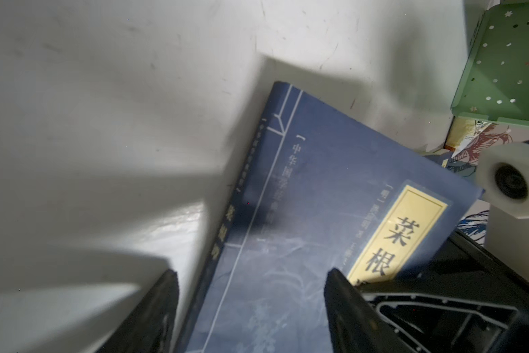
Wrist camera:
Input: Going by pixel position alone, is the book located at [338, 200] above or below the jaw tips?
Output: above
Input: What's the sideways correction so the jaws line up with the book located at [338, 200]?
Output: 4.5cm right
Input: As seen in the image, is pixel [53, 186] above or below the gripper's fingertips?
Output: above
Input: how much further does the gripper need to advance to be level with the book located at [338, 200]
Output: 2.9cm
